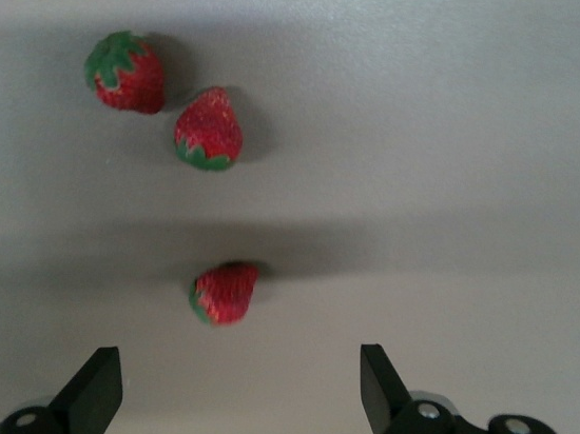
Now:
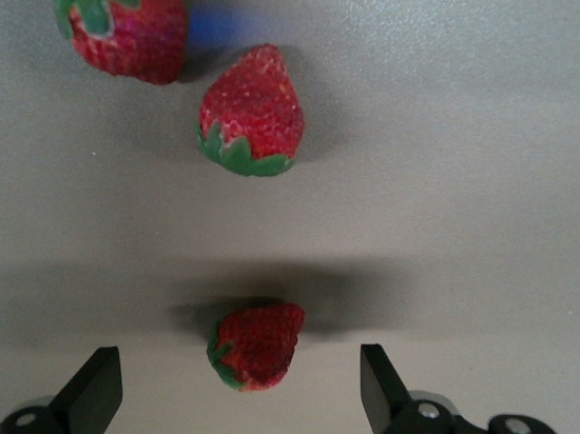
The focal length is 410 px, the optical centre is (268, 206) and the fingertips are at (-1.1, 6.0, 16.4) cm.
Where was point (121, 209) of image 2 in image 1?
[125, 197]
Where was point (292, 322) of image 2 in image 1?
[249, 275]
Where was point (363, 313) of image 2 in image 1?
[319, 260]
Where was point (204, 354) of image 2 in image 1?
[184, 298]
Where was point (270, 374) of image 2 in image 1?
[233, 314]
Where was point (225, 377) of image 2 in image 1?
[199, 314]
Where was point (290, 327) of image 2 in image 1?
[247, 277]
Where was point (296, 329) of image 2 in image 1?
[251, 282]
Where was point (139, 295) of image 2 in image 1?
[136, 256]
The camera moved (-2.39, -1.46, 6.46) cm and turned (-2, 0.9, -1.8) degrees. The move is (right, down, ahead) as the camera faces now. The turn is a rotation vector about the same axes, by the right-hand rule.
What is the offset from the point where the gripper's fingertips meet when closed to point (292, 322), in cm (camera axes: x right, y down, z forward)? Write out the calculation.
Match in image 1: (249, 275)
Lens distortion: small
With the camera's turn undone = (249, 275) rotated by (2, -0.9, 1.8) degrees = (241, 260)
Parallax in y = 260 - 322 = -62 px
Pixels from centre = 260 - 206 = 54 px
Depth = (focal length · move down - pixels from centre · move ahead) / parallax = (410 · (-1.46) - 54 · 6.46) / (-62) = (-598.6 - 348.84) / (-62) = -947.44 / (-62) = 15.3 cm
Right of the camera = (x - centre x) · depth / focal length = (292 - 268) · 15.3 / 410 = 0.9 cm
Down from the camera = (y - centre y) · depth / focal length = (322 - 206) · 15.3 / 410 = 4.3 cm
Offset = (right, down, depth) - fingertips = (0.9, 4.3, 15.3) - (-1.1, 6.0, 16.4) = (2.0, -1.7, -1.1) cm
Would closing now pinch that exact spot? maybe
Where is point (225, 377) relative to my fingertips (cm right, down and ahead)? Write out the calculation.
Match in image 1: (199, 314)
Lens distortion: small
With the camera's turn undone = (199, 314) rotated by (2, -0.9, 1.8) degrees = (190, 297)
Parallax in y = 297 - 377 = -80 px
Pixels from centre = 297 - 206 = 91 px
Depth = (focal length · move down - pixels from centre · move ahead) / parallax = (410 · (-1.46) - 91 · 6.46) / (-80) = (-598.6 - 587.86) / (-80) = -1186.46 / (-80) = 14.8 cm
Right of the camera = (x - centre x) · depth / focal length = (225 - 268) · 14.8 / 410 = -1.6 cm
Down from the camera = (y - centre y) · depth / focal length = (377 - 206) · 14.8 / 410 = 6.2 cm
Offset = (right, down, depth) - fingertips = (-1.6, 6.2, 14.8) - (-1.1, 6.0, 16.4) = (-0.5, 0.2, -1.6) cm
Would closing now pinch that exact spot? yes
